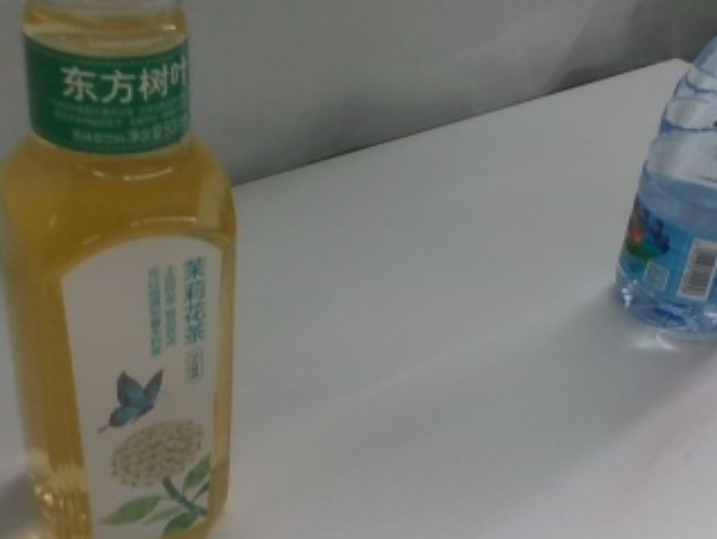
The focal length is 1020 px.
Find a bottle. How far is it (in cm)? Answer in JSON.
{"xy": [113, 192], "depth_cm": 26.3}
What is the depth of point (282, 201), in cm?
53.5
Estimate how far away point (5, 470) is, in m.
0.37
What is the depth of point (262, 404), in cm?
41.8
